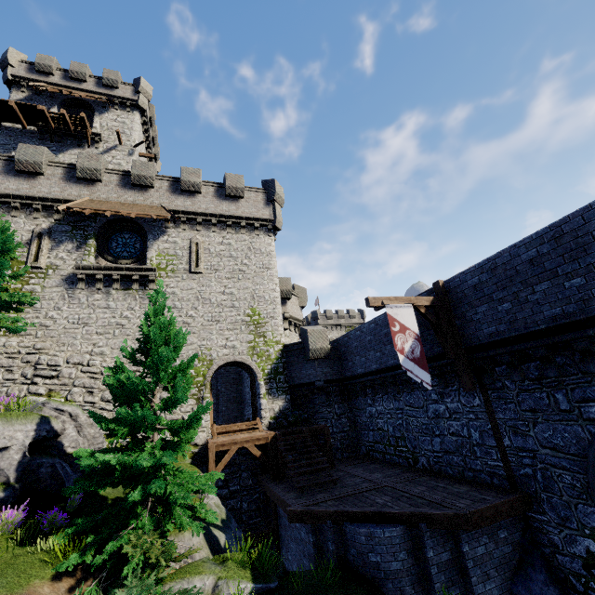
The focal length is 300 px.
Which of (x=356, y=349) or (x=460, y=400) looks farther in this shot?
(x=356, y=349)

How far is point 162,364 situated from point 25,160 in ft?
58.2

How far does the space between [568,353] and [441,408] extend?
17.0 ft

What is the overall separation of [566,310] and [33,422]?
16.5m

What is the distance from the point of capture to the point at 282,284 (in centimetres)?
2509

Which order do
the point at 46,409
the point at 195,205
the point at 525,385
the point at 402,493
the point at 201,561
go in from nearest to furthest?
the point at 201,561
the point at 525,385
the point at 402,493
the point at 46,409
the point at 195,205

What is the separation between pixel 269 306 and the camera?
20.1m

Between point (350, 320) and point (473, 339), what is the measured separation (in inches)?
1938

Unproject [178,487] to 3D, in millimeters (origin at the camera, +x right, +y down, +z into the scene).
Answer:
(-3203, 5137, 8039)

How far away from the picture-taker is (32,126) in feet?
81.7

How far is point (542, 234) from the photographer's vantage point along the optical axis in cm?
809

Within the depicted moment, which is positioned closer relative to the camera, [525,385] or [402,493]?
[525,385]

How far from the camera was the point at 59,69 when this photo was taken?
2706 centimetres

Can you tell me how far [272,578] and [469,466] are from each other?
7577mm

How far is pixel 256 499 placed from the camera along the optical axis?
49.5 ft

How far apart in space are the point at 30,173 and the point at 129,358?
16.4 metres

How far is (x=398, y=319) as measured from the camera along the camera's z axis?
974 centimetres

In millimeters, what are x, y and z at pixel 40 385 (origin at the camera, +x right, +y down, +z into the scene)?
(-12232, 4181, 14156)

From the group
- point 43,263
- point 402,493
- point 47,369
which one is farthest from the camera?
point 43,263

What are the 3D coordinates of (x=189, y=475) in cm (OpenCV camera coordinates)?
(-334, 550, 919)

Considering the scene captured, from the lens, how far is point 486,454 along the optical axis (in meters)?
10.1

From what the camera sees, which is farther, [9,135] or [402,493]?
[9,135]

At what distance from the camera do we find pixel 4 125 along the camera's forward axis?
24172 millimetres
